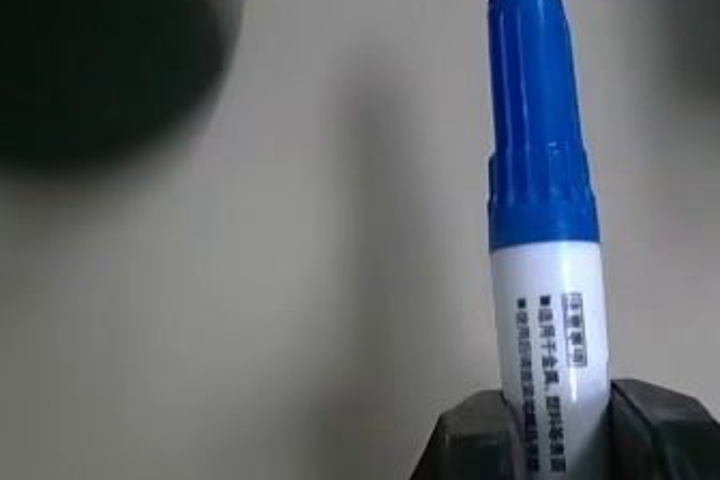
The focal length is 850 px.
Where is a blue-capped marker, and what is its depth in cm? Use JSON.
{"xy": [541, 208], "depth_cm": 9.4}
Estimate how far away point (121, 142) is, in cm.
13.0
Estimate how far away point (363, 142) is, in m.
0.131
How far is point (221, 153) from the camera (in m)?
0.131
